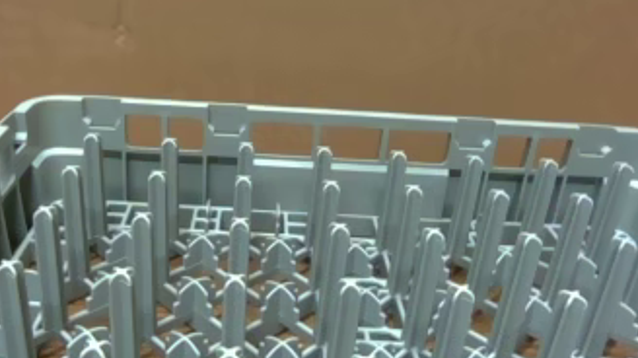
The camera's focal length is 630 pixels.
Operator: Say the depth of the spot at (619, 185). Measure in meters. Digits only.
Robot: 0.499
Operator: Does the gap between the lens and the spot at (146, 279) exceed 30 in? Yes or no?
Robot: no
